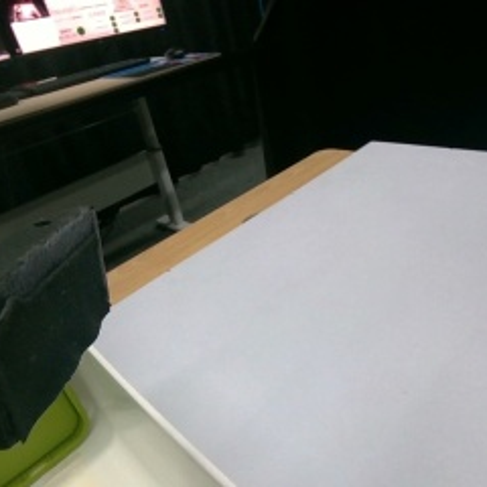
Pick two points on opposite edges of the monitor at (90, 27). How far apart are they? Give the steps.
Actual span: about 51.5 cm
Edges: (7, 27), (153, 27)
Apparent span = 153 - 7 = 146 px
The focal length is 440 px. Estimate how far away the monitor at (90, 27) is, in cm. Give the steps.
Distance = focal length * actual span / apparent span = 440 * 51.5 / 146 = 155.2 cm
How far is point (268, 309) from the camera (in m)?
0.375
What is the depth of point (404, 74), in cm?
127.7
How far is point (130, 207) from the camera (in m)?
2.342
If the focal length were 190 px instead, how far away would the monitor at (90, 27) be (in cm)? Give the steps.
Distance = focal length * actual span / apparent span = 190 * 51.5 / 146 = 67.0 cm
